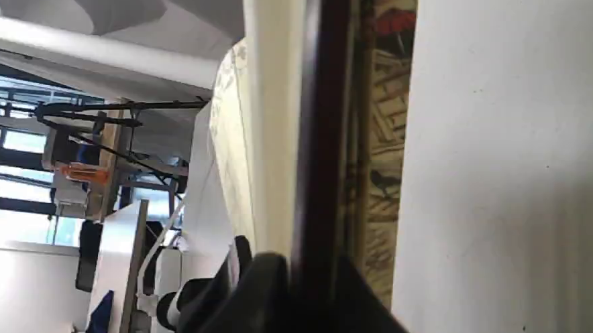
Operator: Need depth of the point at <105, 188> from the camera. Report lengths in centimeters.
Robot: 327.6
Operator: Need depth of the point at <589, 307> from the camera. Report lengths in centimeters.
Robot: 24.3
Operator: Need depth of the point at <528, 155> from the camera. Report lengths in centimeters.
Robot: 28.6
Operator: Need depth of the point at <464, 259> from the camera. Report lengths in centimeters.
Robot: 32.1
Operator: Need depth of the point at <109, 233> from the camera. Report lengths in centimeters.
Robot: 245.2
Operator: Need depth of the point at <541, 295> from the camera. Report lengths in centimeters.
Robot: 26.8
